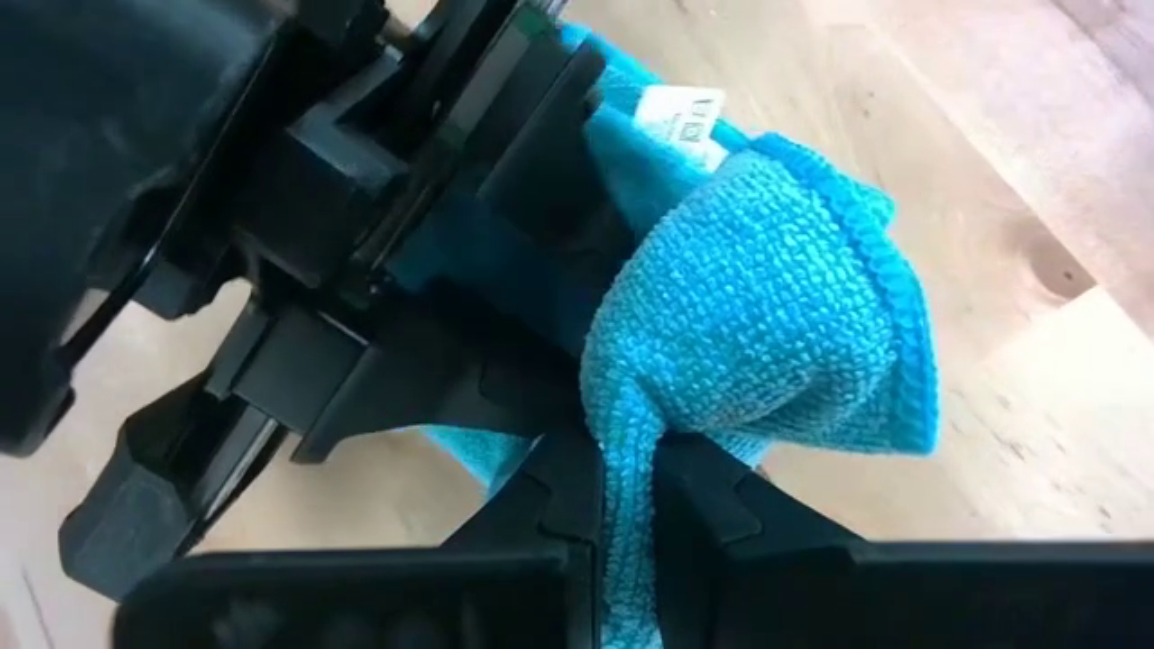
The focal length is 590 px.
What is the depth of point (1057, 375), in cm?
12.8
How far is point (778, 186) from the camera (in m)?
0.084
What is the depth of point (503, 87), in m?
0.093
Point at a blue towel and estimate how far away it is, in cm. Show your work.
Location: (760, 339)
Edge pixels: (587, 339), (925, 317)
Size in pixels = √((925 - 587)² + (339 - 317)²) = 339 px
True size ≈ 4.8 cm
Distance = focal length × true size / size in pixels = 590 × 4.8 / 339 = 8.4 cm
